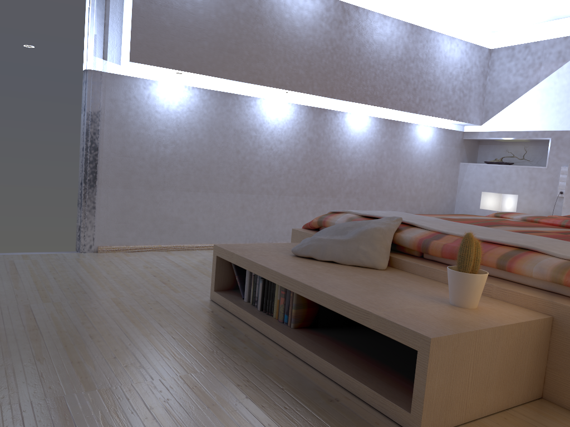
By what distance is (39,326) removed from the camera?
82.2 inches

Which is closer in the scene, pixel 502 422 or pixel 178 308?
pixel 502 422

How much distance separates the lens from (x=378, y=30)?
452 cm

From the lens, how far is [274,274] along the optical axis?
2131 mm

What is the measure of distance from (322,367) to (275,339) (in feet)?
1.09

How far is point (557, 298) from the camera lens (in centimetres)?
182

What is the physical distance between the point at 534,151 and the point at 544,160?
15 centimetres

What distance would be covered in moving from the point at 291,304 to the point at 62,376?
94 cm

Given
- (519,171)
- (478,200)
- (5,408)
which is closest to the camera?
(5,408)

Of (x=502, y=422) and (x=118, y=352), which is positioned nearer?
(x=502, y=422)

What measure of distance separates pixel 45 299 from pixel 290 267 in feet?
4.10

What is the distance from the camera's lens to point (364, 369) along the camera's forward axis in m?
1.78

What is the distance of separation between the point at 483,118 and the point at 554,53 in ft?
3.03

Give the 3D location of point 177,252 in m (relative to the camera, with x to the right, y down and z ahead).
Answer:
(-0.86, 0.31, 3.92)

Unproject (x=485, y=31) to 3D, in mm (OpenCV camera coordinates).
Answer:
(2164, -1959, 5322)

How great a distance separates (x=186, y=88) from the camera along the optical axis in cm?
385

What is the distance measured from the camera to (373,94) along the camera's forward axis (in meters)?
4.59

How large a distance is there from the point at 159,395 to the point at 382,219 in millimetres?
1478

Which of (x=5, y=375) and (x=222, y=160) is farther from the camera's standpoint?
(x=222, y=160)

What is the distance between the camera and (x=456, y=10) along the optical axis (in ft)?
15.6

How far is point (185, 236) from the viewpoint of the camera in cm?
400

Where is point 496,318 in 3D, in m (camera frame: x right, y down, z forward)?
(0.72, 0.36, 1.68)

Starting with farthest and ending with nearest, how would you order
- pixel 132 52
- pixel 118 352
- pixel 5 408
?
pixel 132 52 > pixel 118 352 > pixel 5 408
